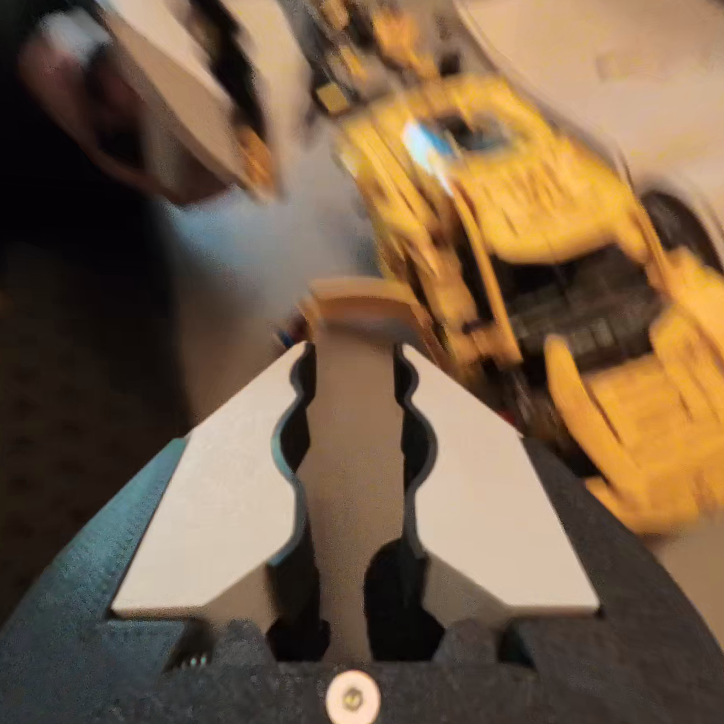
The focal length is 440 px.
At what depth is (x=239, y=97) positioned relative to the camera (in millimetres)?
166

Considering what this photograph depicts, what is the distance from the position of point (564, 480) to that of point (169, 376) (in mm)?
210

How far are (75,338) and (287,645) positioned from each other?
0.628 feet

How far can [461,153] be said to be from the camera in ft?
0.751

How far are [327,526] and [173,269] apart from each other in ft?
0.636

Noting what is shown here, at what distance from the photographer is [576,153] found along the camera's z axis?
0.714 ft

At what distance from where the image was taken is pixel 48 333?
245 millimetres

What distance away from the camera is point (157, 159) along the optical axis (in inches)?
6.94

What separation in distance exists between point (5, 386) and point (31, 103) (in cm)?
14.6

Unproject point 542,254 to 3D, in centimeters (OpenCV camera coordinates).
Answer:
(7.5, -4.4, 18.9)

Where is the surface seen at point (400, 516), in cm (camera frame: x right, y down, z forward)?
(1.8, 7.3, 20.3)

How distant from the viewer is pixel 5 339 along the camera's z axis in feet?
0.804

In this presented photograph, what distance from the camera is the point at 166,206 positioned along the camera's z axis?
321 millimetres

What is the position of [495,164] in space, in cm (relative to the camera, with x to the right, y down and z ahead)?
(6.3, -9.2, 21.7)

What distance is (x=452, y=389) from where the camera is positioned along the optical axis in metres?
0.110

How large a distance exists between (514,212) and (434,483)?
6.19 inches

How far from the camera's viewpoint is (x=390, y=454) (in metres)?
0.218

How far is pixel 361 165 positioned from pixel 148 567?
0.796 feet
